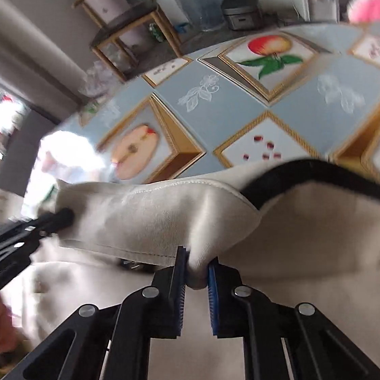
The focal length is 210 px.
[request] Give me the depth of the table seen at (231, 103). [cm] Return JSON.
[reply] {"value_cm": 20.4}
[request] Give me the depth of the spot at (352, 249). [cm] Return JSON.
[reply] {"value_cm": 9.8}
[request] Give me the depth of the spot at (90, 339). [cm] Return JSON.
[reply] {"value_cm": 5.1}
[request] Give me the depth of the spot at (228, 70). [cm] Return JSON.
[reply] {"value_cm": 22.5}
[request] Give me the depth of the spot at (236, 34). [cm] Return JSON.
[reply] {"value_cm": 100.5}
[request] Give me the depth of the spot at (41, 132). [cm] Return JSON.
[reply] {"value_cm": 107.6}
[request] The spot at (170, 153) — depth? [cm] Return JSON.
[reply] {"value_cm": 21.4}
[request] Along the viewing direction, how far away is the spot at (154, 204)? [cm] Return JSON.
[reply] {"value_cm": 13.4}
